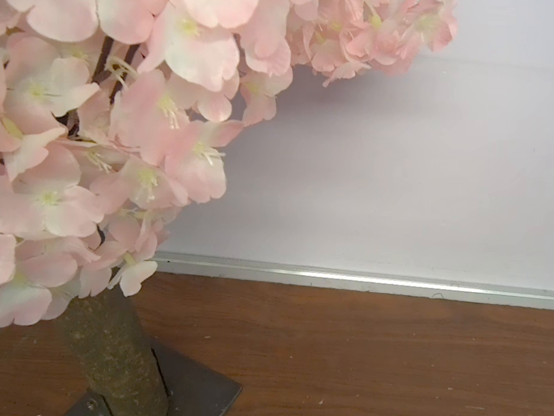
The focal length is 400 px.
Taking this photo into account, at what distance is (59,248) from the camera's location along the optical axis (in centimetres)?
20.3

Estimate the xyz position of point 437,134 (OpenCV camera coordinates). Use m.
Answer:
(0.181, -0.076, 0.426)

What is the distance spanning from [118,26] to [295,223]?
1.343 ft

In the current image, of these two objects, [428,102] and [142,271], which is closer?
[142,271]

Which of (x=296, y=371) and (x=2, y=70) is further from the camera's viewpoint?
(x=296, y=371)

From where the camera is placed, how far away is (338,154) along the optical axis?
46.6cm

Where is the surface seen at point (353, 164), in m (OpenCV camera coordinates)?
(0.094, -0.047, 0.468)

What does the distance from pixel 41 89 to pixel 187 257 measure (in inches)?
16.79

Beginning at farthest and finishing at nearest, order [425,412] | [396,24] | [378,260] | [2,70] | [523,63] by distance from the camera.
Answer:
[378,260] > [425,412] > [523,63] > [396,24] > [2,70]

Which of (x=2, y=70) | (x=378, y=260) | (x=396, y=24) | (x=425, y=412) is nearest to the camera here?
(x=2, y=70)

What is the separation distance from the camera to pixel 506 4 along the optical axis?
34.4 centimetres

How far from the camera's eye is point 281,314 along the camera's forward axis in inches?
20.46

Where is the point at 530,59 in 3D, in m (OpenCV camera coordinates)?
(0.251, -0.137, 0.363)

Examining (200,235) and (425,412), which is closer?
(425,412)

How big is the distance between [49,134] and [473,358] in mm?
463

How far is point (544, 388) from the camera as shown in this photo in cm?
40.3

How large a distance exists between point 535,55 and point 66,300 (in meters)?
0.426

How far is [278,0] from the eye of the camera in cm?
13.6

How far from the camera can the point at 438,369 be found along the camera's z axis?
43.7cm

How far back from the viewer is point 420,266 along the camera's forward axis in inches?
20.90

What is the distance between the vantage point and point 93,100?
18.3 centimetres

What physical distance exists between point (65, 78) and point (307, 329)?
15.40 inches

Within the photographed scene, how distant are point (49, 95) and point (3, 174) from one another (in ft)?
0.113
